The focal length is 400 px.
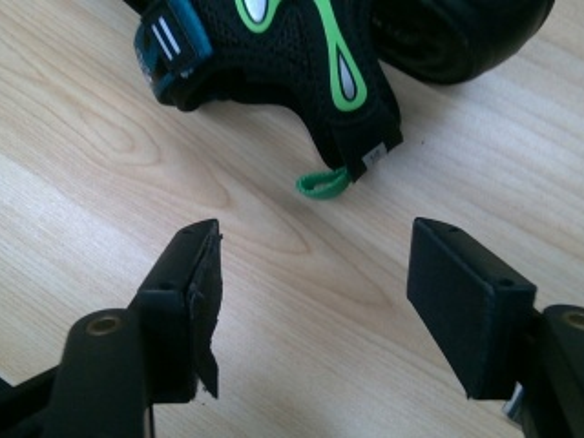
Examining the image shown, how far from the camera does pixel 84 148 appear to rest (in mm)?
174

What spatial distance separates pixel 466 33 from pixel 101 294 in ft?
0.548

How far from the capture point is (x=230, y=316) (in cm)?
16.6

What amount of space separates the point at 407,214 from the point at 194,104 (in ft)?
0.317

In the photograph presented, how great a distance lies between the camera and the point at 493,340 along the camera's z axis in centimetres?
7.2

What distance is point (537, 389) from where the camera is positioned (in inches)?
2.63

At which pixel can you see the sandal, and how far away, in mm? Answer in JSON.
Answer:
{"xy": [298, 44], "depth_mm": 113}

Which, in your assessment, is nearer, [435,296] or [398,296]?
[435,296]

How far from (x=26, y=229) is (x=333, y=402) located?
0.153m

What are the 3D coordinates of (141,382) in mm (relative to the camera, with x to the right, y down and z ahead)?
(-21, 23, 54)

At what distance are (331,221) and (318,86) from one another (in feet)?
0.213

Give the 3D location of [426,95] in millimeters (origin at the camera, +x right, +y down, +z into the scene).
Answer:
(56, -52, 168)

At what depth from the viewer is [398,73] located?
6.67 inches

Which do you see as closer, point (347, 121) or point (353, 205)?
point (347, 121)

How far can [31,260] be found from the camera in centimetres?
17.1

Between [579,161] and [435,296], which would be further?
[579,161]

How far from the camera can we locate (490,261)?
78mm

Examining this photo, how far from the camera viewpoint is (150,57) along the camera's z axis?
12.2cm
